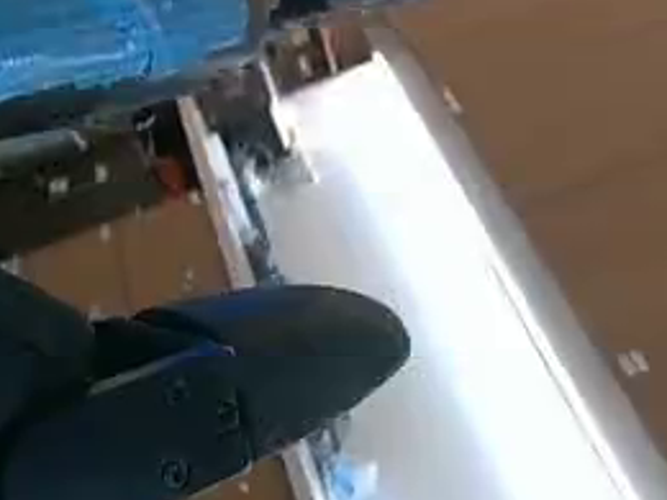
The camera sees the point at (x=398, y=37) at a depth of 3.3 m.
Between the point at (x=411, y=414) and the point at (x=642, y=406), the nearer to the camera turns out to be the point at (x=642, y=406).
The distance from the camera to the point at (x=434, y=291) is 2.7 m.
The distance between the camera and the point at (x=506, y=421) comes out to 2.3 m.
Relative to the camera, the point at (x=370, y=232) sits at a depth of 3.0 m.
The distance between the lens and the point at (x=332, y=50) is 3.9 m.
The point at (x=434, y=291) and the point at (x=642, y=406) sit about 0.8 m from each other.
